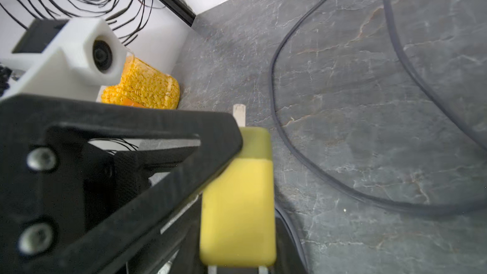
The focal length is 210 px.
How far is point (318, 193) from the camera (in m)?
0.207
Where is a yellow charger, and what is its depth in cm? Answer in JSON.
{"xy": [238, 242], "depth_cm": 6.9}
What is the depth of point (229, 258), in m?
0.068
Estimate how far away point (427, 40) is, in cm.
19.4
